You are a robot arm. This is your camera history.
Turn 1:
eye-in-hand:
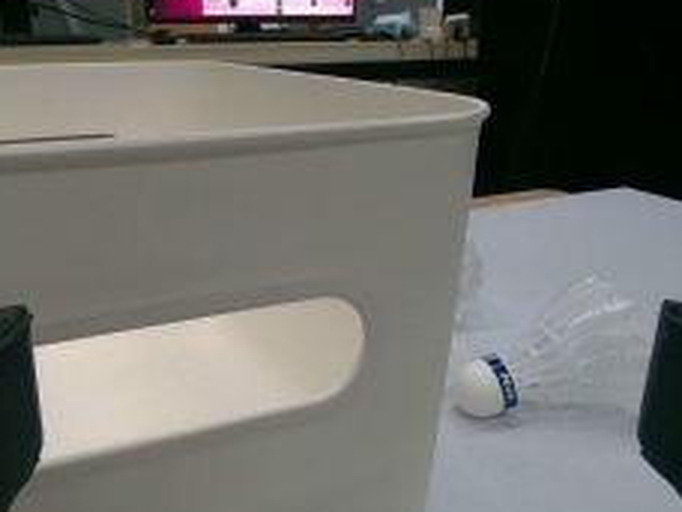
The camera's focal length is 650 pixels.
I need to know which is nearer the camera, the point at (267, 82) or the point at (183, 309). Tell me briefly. The point at (183, 309) is nearer the lens.
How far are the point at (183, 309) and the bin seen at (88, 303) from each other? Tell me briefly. Around 0.019 meters.
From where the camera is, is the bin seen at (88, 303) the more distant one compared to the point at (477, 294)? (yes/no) No
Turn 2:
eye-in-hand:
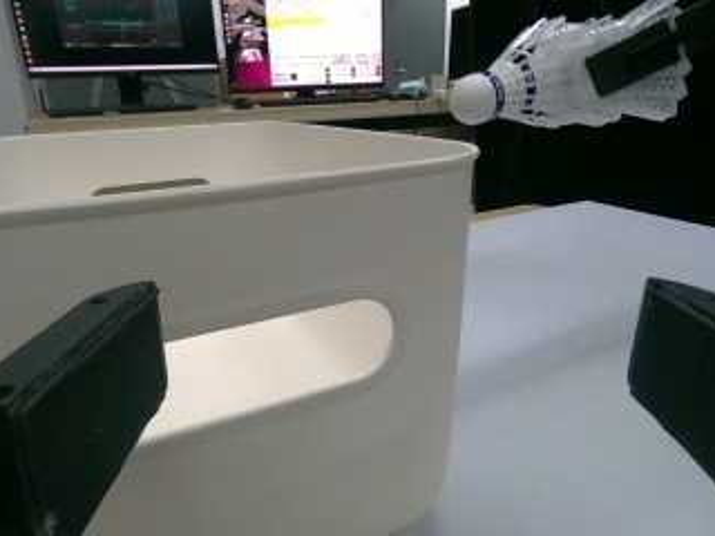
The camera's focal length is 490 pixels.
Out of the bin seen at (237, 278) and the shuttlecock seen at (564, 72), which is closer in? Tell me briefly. The closer one is the bin.
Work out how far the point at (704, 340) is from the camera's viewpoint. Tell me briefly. 0.075 meters from the camera.
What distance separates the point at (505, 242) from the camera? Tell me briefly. Roughly 0.552 meters.
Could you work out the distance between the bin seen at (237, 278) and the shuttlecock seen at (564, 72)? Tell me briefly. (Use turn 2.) roughly 0.229 meters
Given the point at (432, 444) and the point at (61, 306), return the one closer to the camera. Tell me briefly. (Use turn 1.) The point at (61, 306), by the look of it.
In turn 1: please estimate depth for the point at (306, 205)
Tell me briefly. That's 0.134 meters.
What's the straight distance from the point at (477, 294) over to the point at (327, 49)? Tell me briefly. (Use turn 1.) It's about 1.247 meters.
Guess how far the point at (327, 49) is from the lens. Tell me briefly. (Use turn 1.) It's roughly 1.562 meters from the lens.
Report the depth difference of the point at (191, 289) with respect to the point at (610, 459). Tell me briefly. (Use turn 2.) Close to -0.115 meters.
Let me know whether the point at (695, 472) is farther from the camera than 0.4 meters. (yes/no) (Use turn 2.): No
